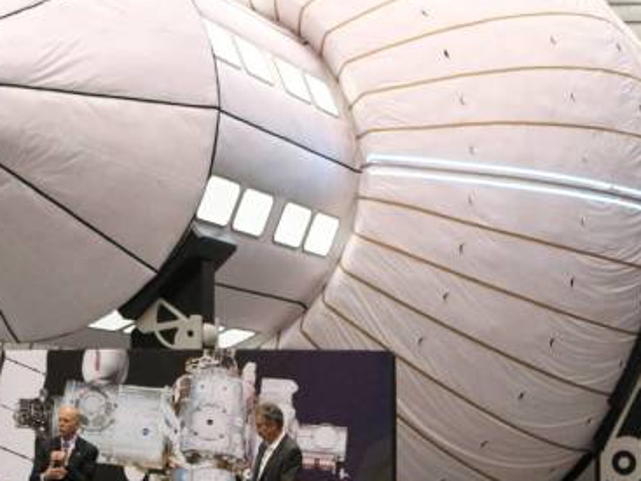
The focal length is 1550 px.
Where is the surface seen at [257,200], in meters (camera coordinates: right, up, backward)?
(-0.55, 0.35, -13.44)

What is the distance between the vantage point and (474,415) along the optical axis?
15613 mm

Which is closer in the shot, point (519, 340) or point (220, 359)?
point (220, 359)

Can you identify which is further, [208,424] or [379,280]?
[379,280]

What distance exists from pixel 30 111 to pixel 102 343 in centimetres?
330

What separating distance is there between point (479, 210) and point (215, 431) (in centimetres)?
418

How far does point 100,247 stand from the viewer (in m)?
12.1

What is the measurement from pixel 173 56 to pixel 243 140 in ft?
3.27

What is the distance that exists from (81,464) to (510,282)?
5478 millimetres

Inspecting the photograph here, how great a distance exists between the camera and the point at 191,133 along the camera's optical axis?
12352 millimetres

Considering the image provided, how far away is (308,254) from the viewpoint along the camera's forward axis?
1453cm

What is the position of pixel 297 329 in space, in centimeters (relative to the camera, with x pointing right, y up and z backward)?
(-22, -87, -1510)

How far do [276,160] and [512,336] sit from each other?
3436 millimetres

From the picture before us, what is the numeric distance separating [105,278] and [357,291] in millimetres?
3338

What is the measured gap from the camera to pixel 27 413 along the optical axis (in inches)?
509

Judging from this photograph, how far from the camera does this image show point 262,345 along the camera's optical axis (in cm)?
1531

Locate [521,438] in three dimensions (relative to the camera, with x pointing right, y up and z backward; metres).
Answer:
(2.09, -2.06, -16.16)

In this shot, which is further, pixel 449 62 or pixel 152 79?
pixel 449 62

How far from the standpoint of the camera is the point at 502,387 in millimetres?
15644

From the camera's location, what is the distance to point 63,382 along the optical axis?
12.8 m

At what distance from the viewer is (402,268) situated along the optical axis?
15.0m
